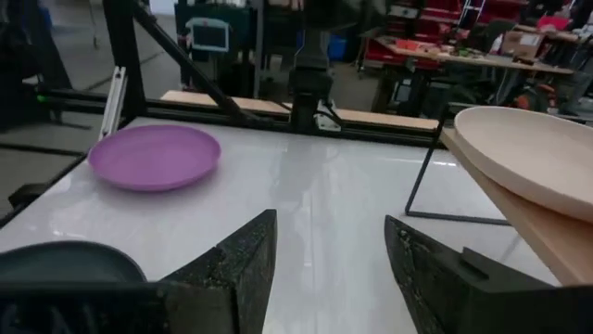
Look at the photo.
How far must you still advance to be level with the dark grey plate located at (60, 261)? ~144 mm
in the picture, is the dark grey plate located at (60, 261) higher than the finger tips no
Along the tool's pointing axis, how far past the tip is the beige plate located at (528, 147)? ~230 mm
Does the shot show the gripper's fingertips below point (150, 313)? no
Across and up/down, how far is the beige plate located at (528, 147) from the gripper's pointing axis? right: 252 mm and down: 42 mm
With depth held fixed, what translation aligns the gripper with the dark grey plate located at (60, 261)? left: 244 mm and down: 132 mm
